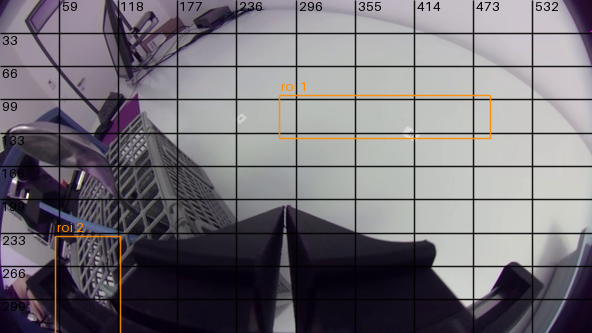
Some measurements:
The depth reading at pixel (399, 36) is thirty-one centimetres.
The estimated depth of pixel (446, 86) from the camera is twenty-two centimetres.
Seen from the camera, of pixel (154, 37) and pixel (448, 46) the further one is pixel (154, 37).
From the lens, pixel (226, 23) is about seventy-one centimetres away.
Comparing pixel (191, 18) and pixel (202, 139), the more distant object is pixel (191, 18).
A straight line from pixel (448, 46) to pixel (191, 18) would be one hundred seventy-six centimetres long.
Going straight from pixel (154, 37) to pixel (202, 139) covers two hundred five centimetres.
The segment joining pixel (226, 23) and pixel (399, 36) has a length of sixty-nine centimetres.
